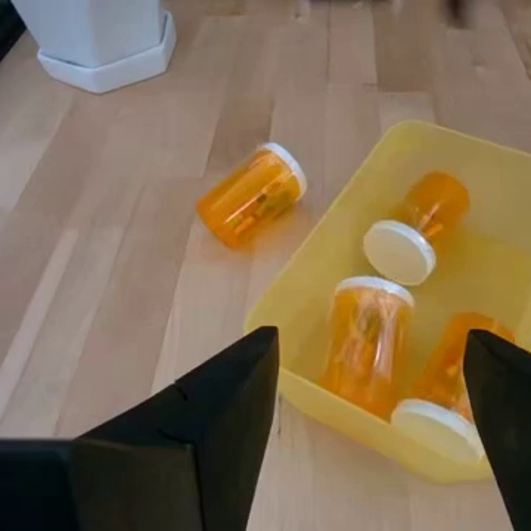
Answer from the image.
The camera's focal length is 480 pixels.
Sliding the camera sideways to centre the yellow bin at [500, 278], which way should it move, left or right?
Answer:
Right.
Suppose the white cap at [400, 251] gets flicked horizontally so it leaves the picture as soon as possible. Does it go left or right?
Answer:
Right.
